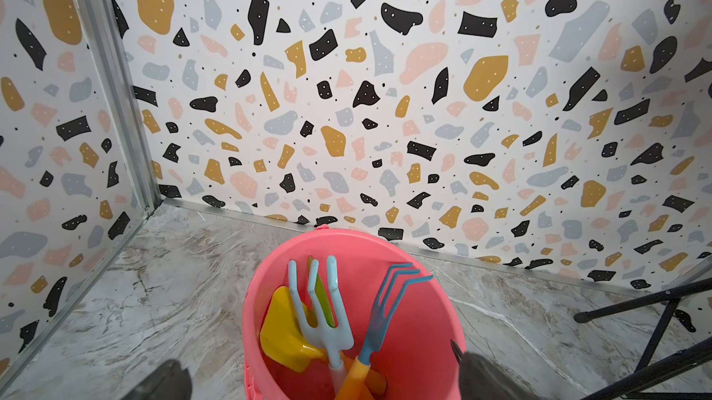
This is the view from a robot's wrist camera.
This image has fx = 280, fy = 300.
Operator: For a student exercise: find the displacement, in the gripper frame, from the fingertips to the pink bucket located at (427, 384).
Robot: right 10.2 cm, then down 17.8 cm, then forward 11.2 cm
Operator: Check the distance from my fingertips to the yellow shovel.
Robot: 23.3 cm
